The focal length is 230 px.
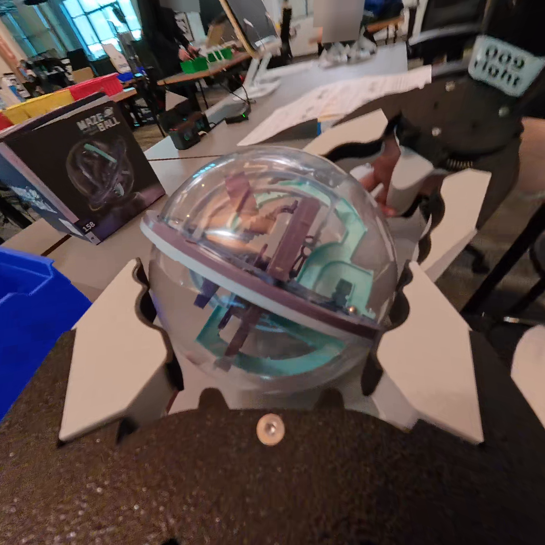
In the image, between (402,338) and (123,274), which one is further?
(123,274)

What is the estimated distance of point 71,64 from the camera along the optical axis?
334.1cm

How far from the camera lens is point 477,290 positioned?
2.219ft

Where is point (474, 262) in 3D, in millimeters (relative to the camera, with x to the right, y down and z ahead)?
(899, -44, 1019)

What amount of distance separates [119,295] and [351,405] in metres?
0.168

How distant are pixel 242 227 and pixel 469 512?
9.7 centimetres

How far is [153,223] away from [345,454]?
3.94 inches

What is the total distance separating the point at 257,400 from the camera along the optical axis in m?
0.183

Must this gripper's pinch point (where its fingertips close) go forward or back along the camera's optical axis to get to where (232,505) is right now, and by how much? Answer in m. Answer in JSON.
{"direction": "back", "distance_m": 0.113}

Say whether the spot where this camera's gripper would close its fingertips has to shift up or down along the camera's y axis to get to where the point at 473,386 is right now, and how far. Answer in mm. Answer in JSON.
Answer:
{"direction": "down", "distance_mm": 46}

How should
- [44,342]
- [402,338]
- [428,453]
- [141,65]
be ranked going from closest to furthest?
[428,453] → [402,338] → [44,342] → [141,65]

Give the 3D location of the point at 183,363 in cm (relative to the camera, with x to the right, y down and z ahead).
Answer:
(-8.4, 8.6, 21.6)

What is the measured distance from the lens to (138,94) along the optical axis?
14.739 ft

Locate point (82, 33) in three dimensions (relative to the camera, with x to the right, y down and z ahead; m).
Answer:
(-4.122, -5.194, 4.966)

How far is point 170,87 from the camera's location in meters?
2.793

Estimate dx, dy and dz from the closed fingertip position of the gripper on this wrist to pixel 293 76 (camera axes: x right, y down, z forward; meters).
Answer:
(0.103, -0.930, 0.951)

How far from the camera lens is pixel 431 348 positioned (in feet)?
0.239

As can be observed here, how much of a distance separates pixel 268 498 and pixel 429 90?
24.8cm

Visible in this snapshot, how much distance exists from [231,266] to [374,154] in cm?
17.0

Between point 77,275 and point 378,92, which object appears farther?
point 378,92

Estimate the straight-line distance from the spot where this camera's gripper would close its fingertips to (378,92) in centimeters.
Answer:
58.9

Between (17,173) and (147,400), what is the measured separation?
1.414 feet

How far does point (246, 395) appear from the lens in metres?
0.187

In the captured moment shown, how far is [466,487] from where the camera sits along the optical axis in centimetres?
4.4

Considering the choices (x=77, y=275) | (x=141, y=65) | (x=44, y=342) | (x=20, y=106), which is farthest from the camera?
(x=141, y=65)

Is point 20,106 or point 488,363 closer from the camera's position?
point 488,363

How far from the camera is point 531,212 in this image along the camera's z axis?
1194mm
